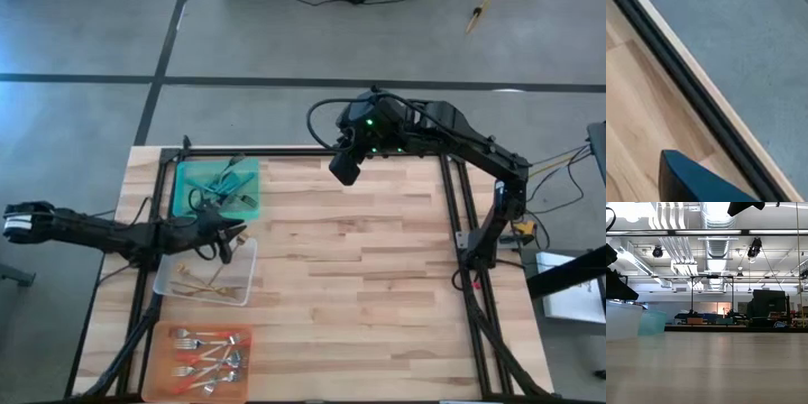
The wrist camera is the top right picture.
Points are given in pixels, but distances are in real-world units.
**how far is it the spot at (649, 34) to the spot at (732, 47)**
112.4 centimeters

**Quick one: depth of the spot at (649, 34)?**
54.3 centimeters

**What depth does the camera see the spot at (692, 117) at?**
52.5 centimeters

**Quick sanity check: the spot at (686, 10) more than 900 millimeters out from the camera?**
yep

